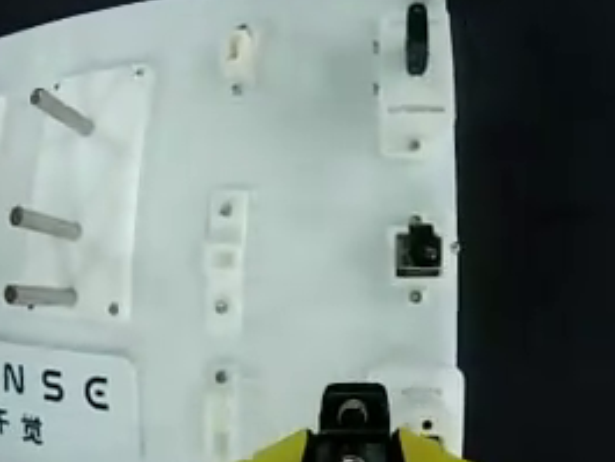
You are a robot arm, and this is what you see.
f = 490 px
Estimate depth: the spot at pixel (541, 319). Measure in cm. 18.9
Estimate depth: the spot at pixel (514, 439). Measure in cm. 18.2
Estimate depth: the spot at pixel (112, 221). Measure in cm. 20.9
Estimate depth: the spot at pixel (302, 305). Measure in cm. 19.7
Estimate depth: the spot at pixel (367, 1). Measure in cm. 21.5
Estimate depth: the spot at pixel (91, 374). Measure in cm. 20.4
